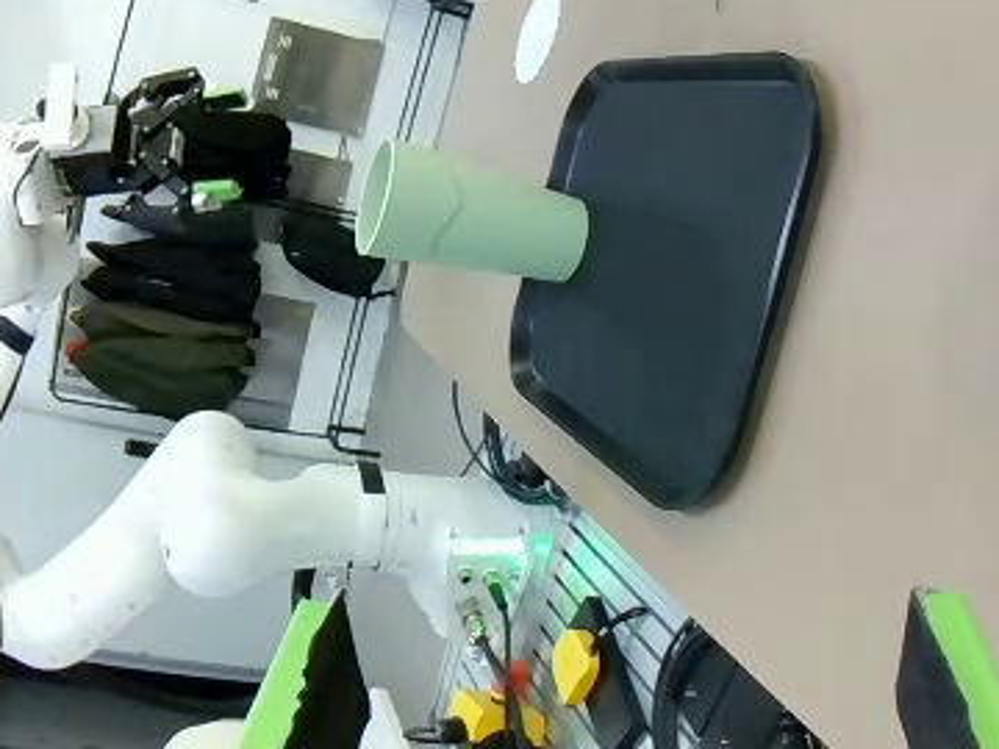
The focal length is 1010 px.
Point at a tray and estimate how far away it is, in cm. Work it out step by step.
Pixel: (689, 153)
Edge pixels: (608, 467), (713, 56)
Size in the image = sqrt((713 - 608)^2 + (467 - 56)^2) = 424 px
Physical size: about 26.6 cm
Depth = focal length * physical size / size in the image = 1010 * 26.6 / 424 = 63.4 cm
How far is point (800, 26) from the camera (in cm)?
54.7
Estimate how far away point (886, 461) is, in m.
0.432
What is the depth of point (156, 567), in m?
0.924
